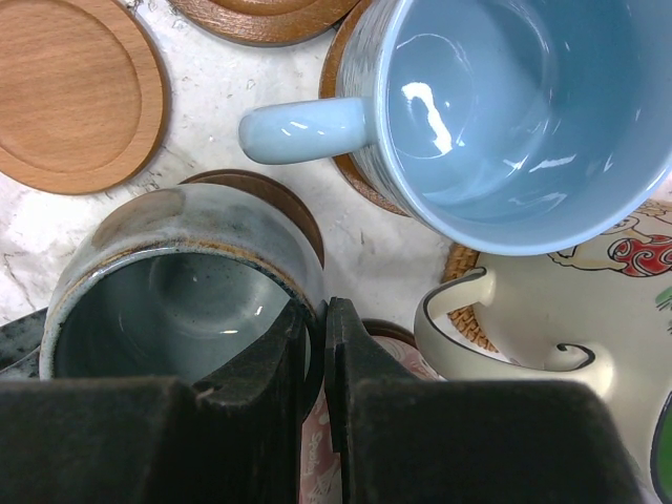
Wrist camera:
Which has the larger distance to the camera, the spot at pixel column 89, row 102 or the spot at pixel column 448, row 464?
the spot at pixel column 89, row 102
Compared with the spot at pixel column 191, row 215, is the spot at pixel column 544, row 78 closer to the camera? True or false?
false
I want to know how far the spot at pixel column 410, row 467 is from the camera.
1.2 inches
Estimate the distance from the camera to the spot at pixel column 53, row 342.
4.4 inches
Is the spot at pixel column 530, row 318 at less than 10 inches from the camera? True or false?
true
